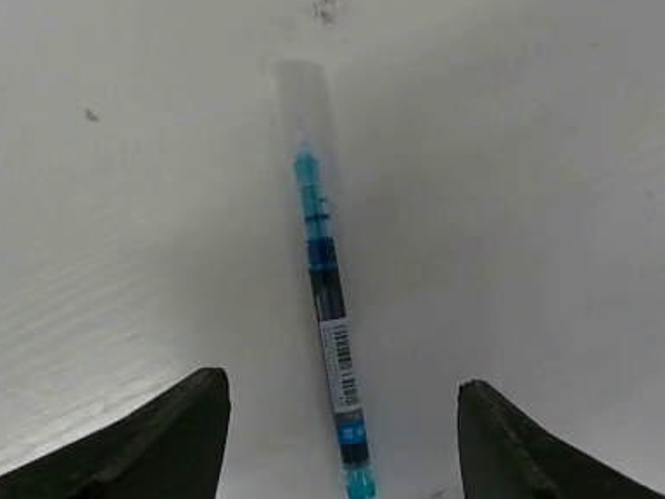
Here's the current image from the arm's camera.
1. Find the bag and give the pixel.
I don't see any bag in this image.
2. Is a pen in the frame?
yes
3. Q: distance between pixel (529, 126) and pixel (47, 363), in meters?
0.175 meters
